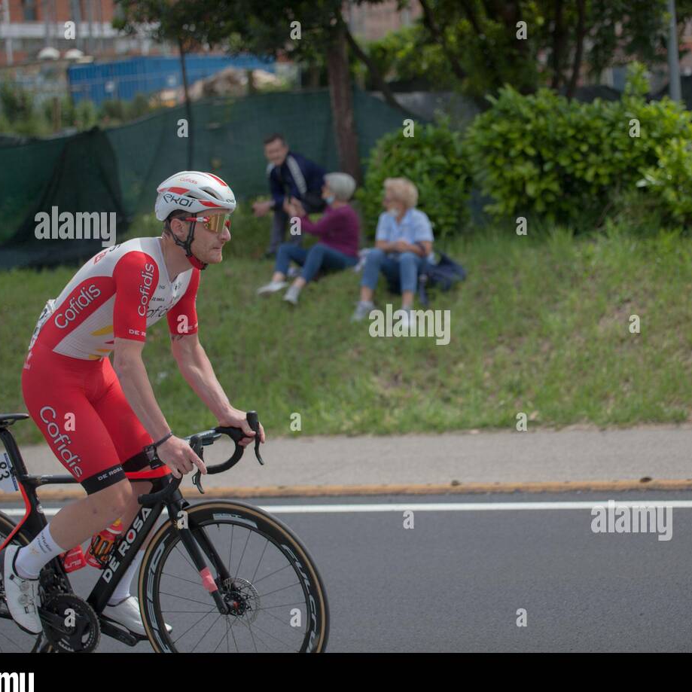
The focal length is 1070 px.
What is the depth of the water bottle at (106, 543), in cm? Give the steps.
Edges: (120, 518), (92, 567)
Real size ~ 22.7 cm
Size in pixels = sqrt((120 - 92)**2 + (567 - 518)**2) = 56 px
Distance = focal length * real size / size in pixels = 1070 * 22.7 / 56 = 433.7 cm
